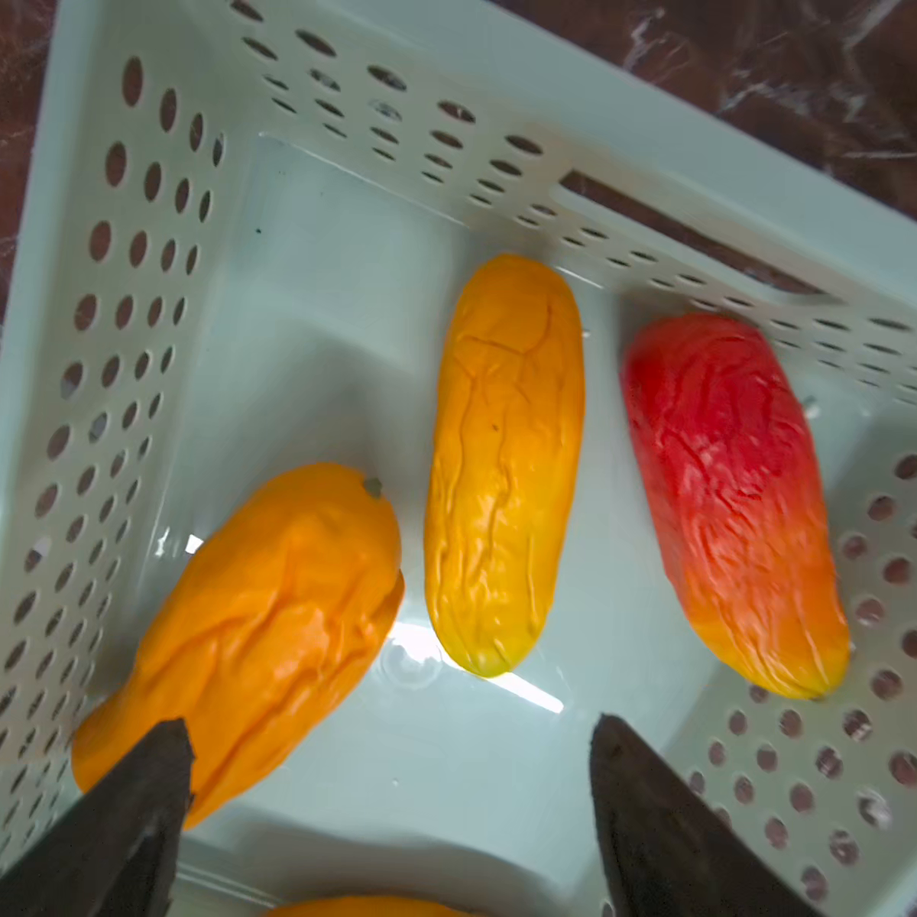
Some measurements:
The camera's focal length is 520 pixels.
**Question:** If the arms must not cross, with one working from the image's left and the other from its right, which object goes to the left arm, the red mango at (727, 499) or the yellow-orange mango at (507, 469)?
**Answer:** the yellow-orange mango

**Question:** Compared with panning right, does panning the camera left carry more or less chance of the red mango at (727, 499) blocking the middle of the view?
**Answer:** less

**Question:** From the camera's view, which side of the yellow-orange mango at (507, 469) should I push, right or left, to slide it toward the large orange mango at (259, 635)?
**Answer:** right

